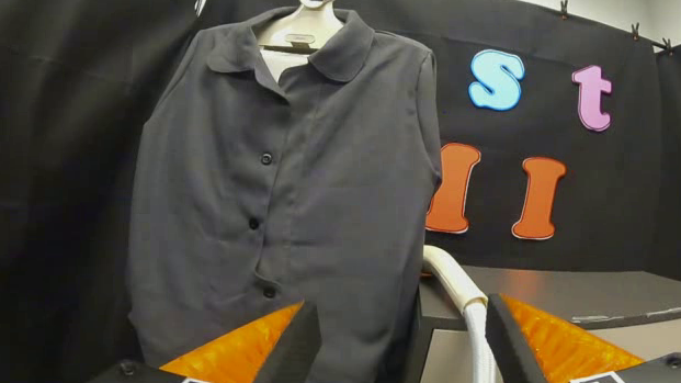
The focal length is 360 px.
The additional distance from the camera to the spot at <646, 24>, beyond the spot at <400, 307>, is 1.062 metres.
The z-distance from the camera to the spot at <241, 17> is 1.287 metres.
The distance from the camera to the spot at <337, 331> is 0.453 metres.
